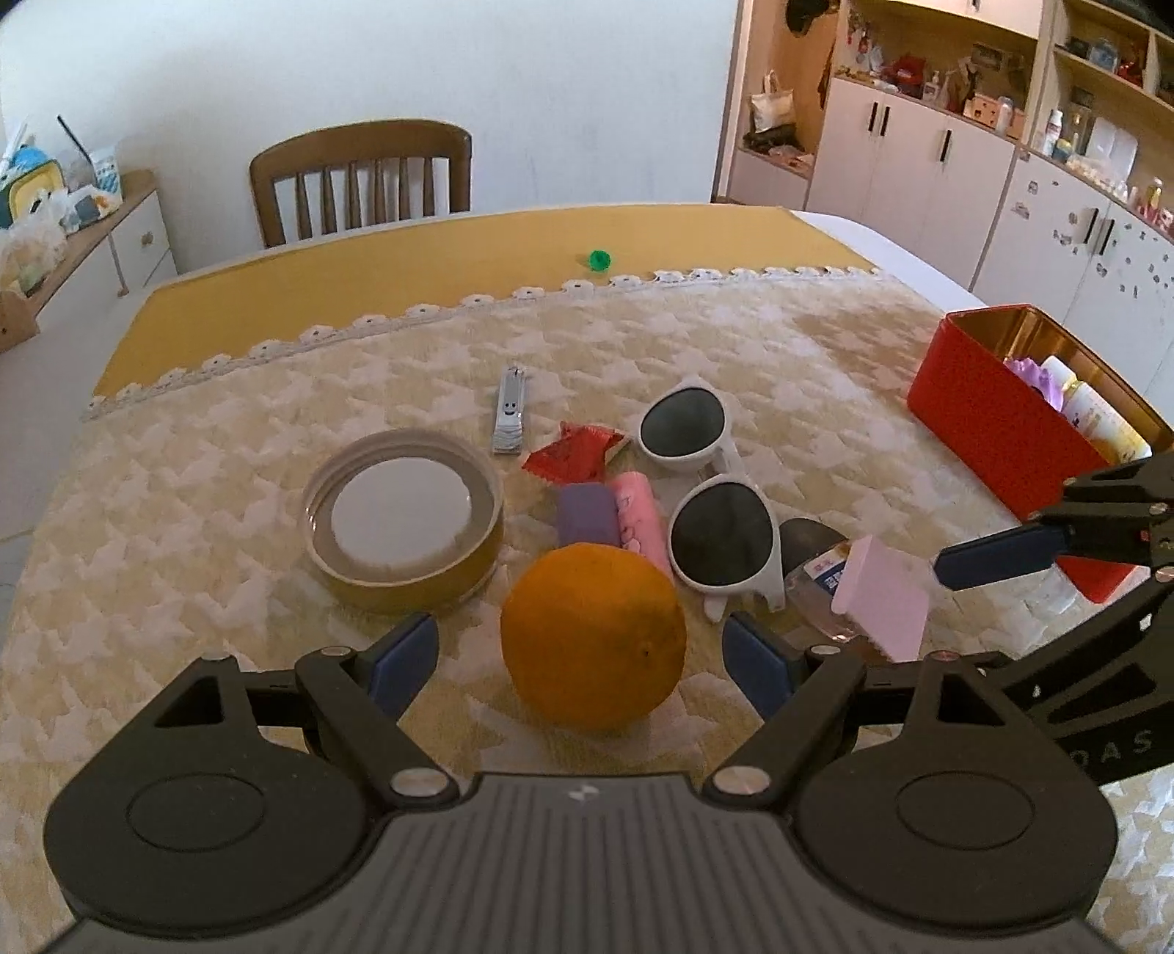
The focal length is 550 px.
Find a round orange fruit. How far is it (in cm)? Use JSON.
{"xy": [593, 624], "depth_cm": 13.0}
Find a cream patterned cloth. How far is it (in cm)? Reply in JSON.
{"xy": [165, 548], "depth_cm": 18.9}
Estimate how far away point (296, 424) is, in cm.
24.7
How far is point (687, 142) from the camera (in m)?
1.118
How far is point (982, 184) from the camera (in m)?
1.383
